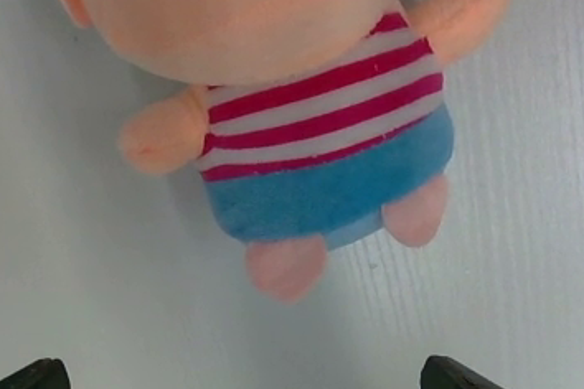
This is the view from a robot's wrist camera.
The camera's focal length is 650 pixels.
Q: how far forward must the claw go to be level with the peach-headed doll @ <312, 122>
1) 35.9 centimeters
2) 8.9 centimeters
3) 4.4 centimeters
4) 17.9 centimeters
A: 2)
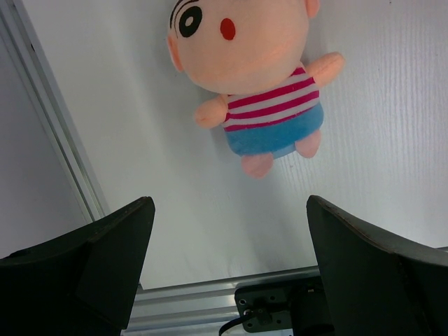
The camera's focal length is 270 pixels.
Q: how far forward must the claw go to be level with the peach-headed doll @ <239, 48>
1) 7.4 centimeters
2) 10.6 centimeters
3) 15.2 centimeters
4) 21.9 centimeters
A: 2)
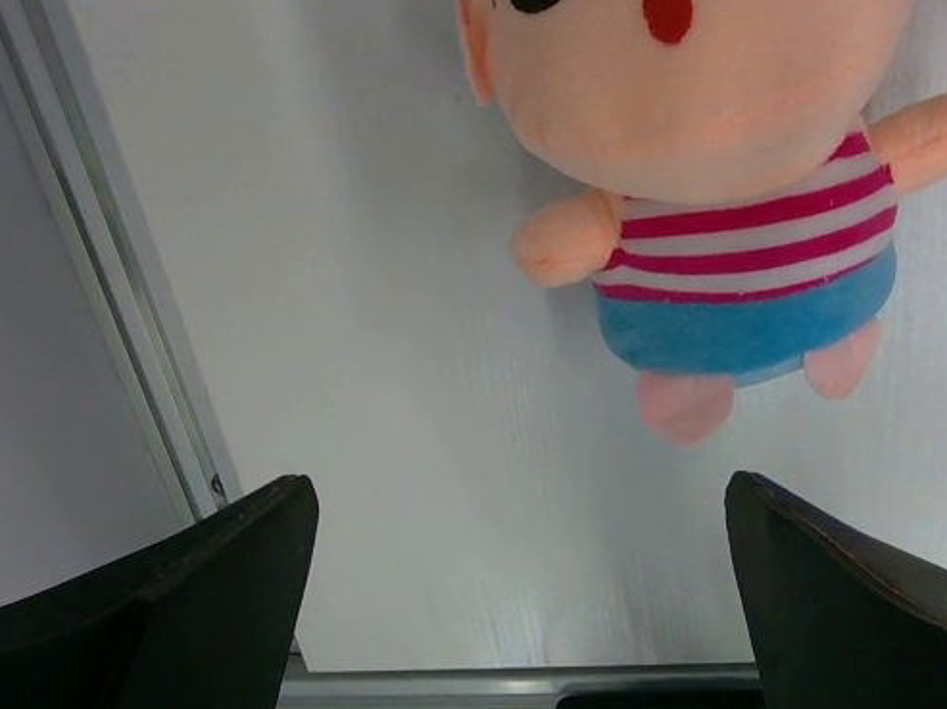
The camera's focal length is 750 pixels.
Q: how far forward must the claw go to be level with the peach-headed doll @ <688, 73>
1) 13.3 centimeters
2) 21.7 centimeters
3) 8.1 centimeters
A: 3)
